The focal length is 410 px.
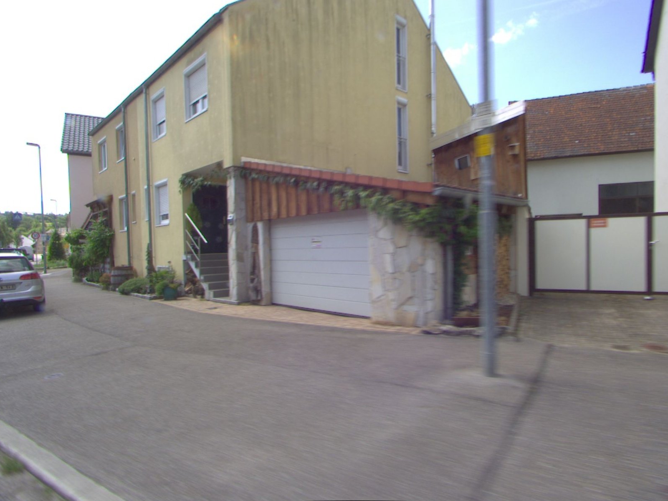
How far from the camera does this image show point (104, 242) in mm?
18078

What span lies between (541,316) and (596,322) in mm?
872

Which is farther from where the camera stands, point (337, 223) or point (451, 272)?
point (337, 223)

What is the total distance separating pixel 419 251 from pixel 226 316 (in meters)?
4.24

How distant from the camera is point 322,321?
25.2 feet

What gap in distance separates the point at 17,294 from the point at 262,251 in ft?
18.4

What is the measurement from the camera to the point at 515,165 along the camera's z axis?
35.0 feet

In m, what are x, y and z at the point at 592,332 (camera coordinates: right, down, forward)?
(3.97, 1.20, 6.07)

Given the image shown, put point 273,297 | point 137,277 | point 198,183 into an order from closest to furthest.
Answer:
point 273,297 → point 198,183 → point 137,277

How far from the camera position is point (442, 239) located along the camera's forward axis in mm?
6408

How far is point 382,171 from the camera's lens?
13550 mm

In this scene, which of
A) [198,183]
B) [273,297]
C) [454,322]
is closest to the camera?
[454,322]

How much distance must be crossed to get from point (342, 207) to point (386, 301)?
1834mm

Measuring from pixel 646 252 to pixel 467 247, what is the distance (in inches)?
179

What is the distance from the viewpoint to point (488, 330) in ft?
18.4

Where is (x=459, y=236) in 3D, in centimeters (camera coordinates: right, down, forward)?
(207, -21, 663)

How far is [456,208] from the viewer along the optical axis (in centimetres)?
660

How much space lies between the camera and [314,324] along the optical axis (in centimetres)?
740

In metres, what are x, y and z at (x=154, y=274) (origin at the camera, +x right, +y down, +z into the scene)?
(-5.28, 0.67, 12.39)

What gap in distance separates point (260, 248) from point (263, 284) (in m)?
0.84

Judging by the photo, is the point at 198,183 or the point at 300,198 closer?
the point at 300,198

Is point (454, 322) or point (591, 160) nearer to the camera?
point (454, 322)

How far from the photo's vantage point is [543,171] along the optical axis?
75.8ft
